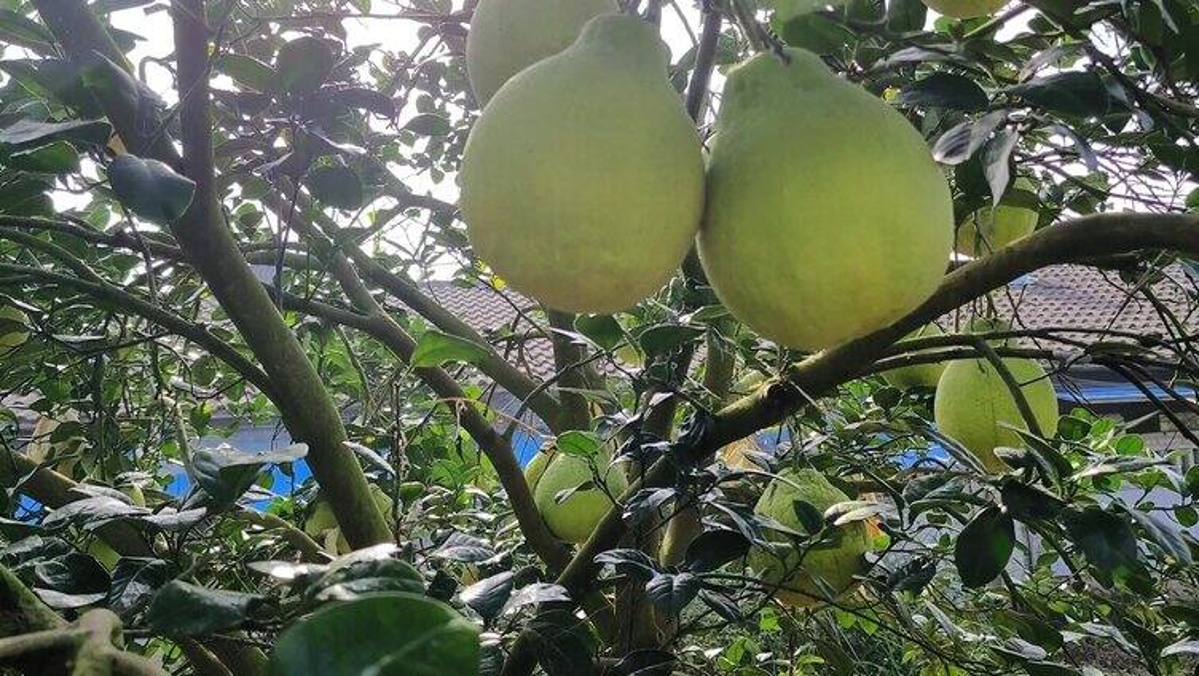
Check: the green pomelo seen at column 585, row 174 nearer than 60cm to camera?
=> No.
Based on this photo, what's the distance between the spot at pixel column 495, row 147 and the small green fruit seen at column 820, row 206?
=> It comes to 217mm.
